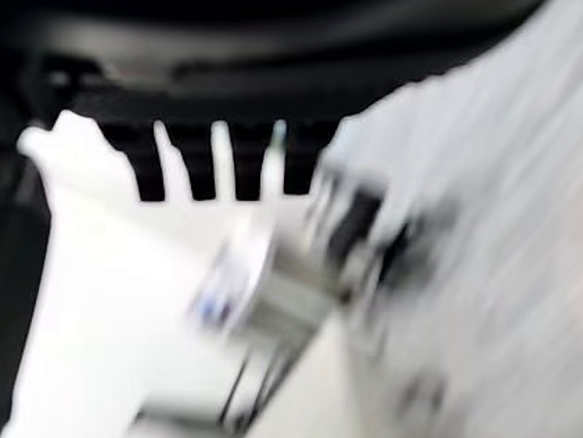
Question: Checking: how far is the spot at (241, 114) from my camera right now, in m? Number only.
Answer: 0.075

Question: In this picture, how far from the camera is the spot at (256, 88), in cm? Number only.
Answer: 6.6

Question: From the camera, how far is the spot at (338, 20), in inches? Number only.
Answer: 2.2

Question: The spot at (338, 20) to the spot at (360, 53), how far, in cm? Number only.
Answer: 0.8

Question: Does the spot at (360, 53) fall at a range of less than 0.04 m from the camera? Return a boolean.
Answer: false

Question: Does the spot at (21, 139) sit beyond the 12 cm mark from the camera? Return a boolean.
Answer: false

